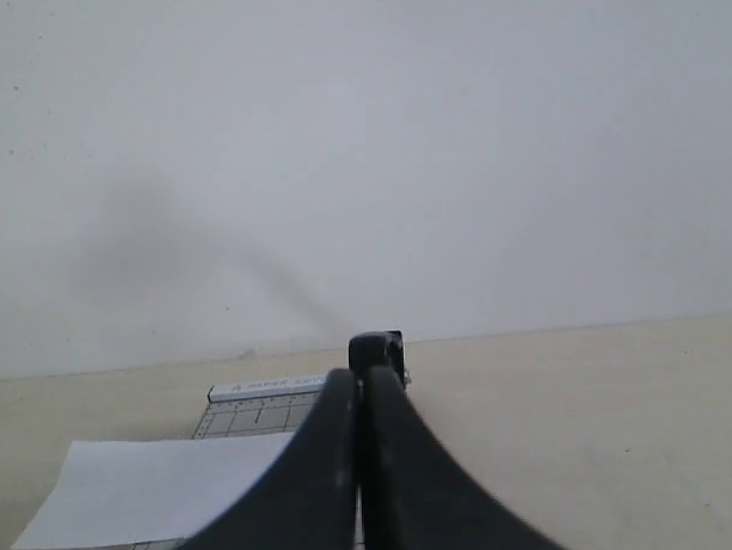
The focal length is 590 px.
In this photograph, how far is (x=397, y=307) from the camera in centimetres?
67.9

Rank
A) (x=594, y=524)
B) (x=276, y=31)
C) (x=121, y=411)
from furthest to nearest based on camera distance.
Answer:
(x=121, y=411) → (x=276, y=31) → (x=594, y=524)

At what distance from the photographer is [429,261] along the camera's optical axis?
65.4 centimetres

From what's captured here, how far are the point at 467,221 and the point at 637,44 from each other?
23.1 centimetres

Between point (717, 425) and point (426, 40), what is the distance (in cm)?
42.2

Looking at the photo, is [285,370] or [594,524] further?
[285,370]

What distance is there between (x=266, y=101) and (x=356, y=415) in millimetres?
550

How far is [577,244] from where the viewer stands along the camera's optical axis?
636mm

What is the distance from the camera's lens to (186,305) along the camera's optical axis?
0.697 metres

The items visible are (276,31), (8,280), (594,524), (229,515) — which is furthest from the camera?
(8,280)

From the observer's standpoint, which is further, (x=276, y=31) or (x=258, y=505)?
(x=276, y=31)

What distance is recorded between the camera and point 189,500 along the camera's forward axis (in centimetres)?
43.3

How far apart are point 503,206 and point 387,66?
0.189m

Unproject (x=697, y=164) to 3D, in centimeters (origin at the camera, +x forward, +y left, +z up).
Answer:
(59.4, -33.3, 11.1)

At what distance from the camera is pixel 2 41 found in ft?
1.947

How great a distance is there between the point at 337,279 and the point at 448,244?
131mm

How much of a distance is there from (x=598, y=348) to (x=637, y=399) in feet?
0.316

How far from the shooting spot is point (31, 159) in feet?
2.101

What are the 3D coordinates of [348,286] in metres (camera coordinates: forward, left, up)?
(0.673, 0.021, -0.013)

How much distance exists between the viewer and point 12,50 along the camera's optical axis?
596 millimetres

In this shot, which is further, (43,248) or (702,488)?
(43,248)

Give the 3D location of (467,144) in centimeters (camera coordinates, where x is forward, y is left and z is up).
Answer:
(60.2, -10.4, 13.5)

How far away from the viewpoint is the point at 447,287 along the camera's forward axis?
0.665 meters
